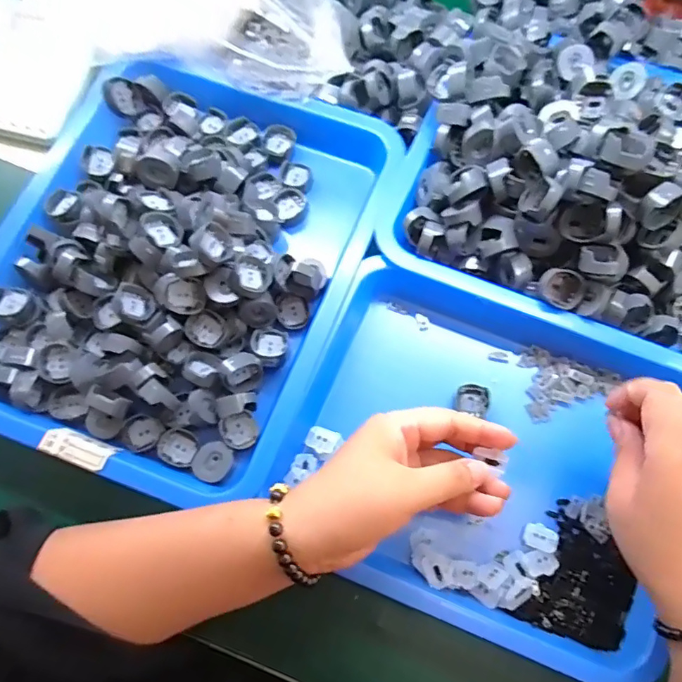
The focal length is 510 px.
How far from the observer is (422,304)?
39.8 centimetres

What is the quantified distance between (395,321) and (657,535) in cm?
22.6

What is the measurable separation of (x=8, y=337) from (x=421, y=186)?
332 mm

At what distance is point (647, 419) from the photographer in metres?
0.277

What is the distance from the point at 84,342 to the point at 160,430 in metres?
0.096

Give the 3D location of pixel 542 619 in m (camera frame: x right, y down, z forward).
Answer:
(0.132, 0.183, 0.307)

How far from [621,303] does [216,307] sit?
28.5cm

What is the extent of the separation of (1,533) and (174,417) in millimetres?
123

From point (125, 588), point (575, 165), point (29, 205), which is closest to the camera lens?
point (125, 588)

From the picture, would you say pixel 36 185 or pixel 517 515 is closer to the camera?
pixel 517 515

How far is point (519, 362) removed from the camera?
38.0 cm

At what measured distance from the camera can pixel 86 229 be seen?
0.420 meters

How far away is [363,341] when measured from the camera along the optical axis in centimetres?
39.3

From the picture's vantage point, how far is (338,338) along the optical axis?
38.1 centimetres

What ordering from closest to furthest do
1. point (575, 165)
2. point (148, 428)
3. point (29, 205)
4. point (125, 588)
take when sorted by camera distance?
point (125, 588) < point (575, 165) < point (148, 428) < point (29, 205)

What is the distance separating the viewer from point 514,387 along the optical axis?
37.5 centimetres

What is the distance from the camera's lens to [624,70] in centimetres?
41.2

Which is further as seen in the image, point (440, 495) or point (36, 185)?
point (36, 185)

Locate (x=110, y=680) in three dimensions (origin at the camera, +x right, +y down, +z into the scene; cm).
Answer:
(-13.4, 19.8, 28.2)

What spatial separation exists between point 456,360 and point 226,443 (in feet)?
0.594

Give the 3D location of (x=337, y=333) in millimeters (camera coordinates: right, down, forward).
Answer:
(-2, -3, 379)

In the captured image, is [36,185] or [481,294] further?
[36,185]

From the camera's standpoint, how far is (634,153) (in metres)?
0.340
